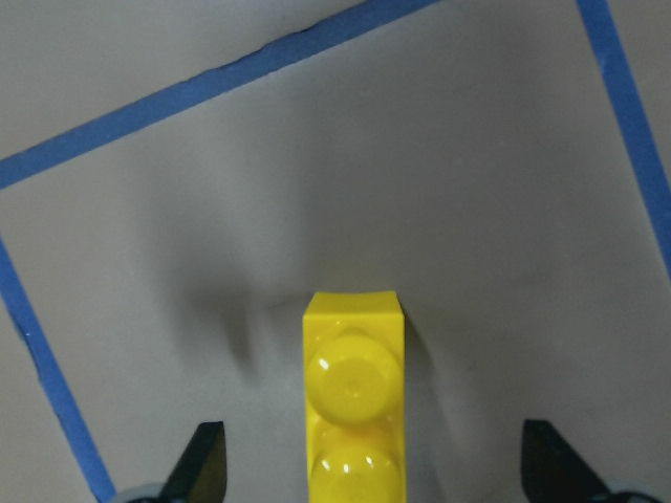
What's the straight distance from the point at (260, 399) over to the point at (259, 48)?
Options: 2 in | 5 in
5 in
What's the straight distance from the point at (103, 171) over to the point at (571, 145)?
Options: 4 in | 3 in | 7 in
7 in
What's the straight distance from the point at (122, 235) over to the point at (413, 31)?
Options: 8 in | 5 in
5 in
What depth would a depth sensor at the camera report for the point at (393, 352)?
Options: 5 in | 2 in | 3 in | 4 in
5 in
